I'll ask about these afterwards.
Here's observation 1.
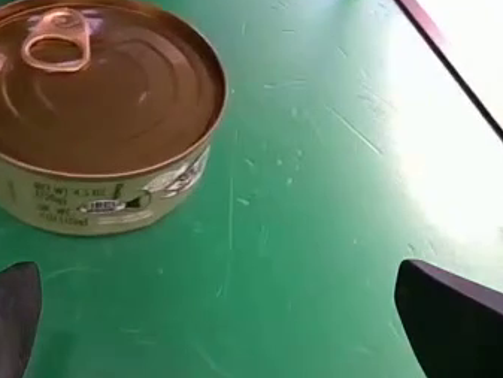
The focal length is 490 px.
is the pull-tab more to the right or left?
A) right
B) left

B) left

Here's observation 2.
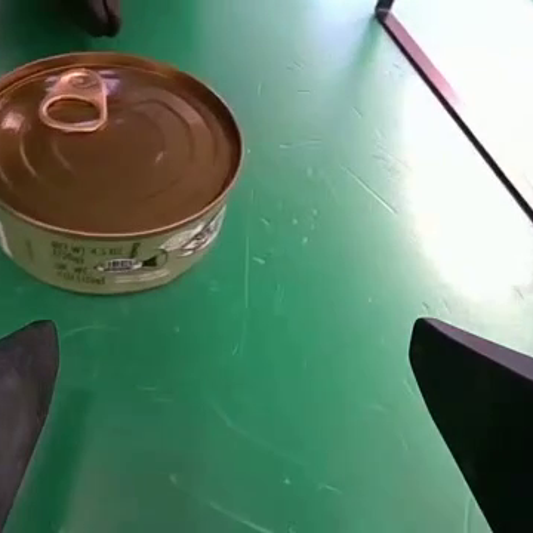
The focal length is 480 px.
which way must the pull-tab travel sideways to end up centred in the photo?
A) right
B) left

A) right

